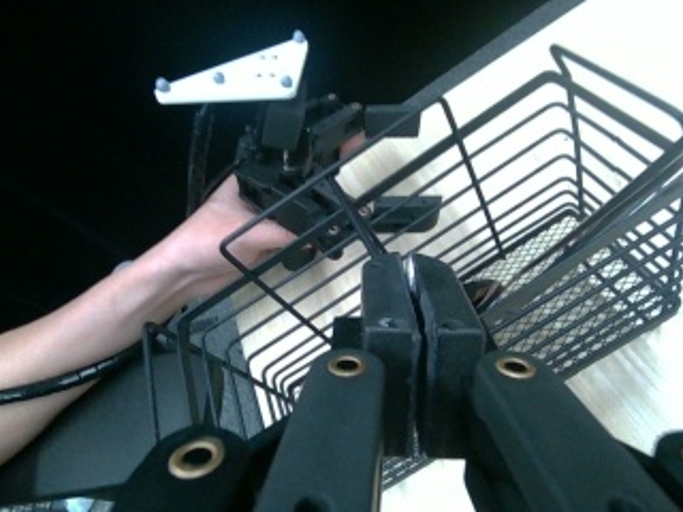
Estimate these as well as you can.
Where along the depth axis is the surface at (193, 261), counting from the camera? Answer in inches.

12.4

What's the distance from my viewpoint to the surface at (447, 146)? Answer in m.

0.198

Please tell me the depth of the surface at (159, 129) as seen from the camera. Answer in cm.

104.2

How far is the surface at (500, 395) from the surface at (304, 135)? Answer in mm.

268

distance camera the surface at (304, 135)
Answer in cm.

30.8

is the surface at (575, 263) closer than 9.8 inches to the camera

Yes

